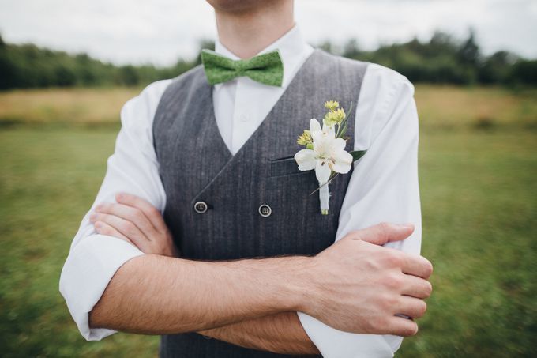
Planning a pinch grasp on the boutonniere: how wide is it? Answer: Approximately 0.083 metres.
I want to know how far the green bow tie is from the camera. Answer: Depth: 0.646 metres.
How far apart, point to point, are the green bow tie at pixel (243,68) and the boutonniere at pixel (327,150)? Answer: Close to 0.204 metres.
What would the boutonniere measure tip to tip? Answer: Approximately 0.139 metres.
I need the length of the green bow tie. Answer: Around 0.118 metres long.
